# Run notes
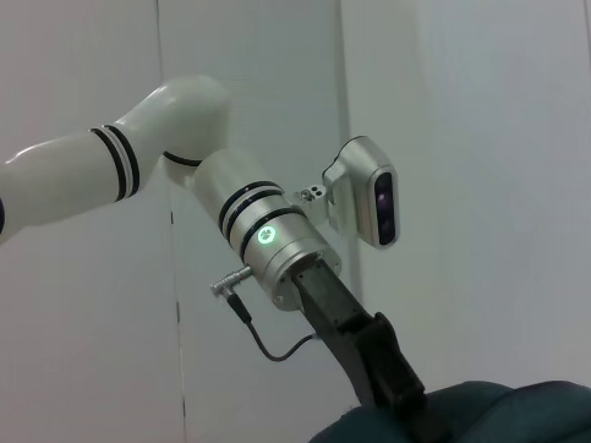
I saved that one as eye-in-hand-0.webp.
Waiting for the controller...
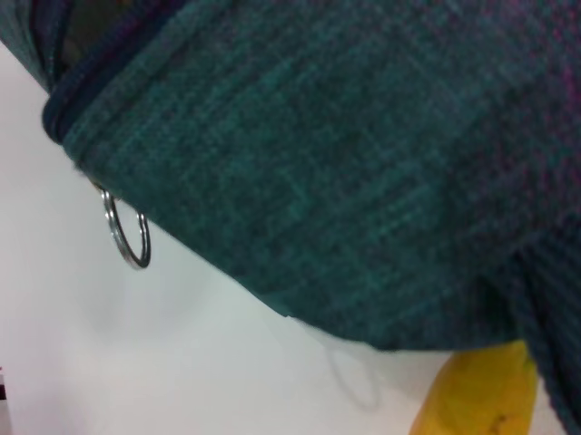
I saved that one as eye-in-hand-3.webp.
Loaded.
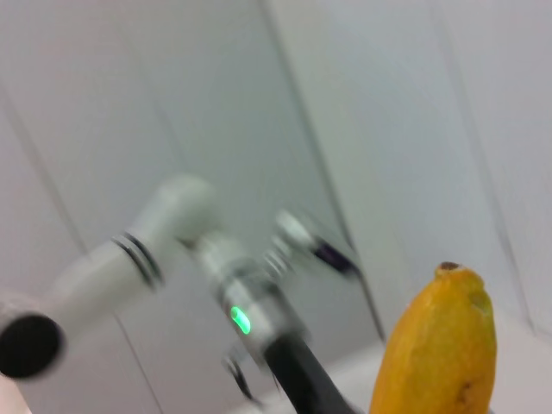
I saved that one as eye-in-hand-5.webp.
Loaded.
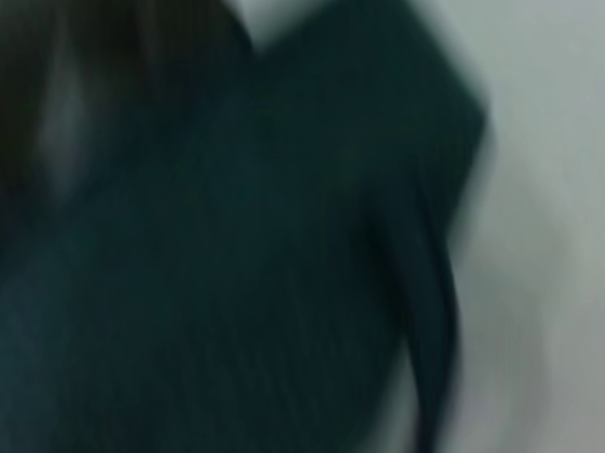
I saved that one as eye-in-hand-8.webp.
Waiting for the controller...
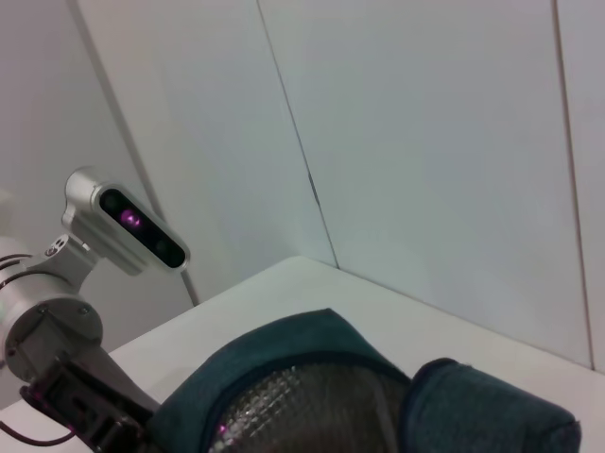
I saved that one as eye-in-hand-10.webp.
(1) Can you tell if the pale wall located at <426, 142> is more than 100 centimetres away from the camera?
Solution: nope
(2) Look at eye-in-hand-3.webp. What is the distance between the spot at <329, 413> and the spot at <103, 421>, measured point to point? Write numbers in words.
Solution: eleven centimetres
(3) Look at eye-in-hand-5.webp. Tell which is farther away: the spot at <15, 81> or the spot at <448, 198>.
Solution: the spot at <15, 81>
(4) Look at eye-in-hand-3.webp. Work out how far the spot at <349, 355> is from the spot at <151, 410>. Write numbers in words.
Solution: nine centimetres
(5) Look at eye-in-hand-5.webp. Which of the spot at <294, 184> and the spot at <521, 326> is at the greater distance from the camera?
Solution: the spot at <294, 184>
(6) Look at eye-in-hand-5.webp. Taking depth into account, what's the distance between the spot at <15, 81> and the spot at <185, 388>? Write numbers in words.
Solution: ninety-two centimetres
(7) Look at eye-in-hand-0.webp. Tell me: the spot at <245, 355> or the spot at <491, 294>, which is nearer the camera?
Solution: the spot at <491, 294>
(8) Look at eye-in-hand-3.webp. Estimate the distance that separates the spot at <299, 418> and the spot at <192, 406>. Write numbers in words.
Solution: five centimetres
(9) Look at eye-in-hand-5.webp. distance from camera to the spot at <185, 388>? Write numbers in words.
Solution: one hundred forty-eight centimetres
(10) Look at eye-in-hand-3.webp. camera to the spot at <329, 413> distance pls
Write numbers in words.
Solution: twenty-three centimetres
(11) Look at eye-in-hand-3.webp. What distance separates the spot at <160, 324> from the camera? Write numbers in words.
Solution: twenty-six centimetres
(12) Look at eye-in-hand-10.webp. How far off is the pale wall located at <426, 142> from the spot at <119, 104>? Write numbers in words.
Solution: ninety-seven centimetres
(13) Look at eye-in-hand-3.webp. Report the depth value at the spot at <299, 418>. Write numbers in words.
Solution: twenty-four centimetres
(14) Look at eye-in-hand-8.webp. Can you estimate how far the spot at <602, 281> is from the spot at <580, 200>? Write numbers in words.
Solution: four centimetres
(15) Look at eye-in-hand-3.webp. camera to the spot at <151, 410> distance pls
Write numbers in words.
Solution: twenty-five centimetres
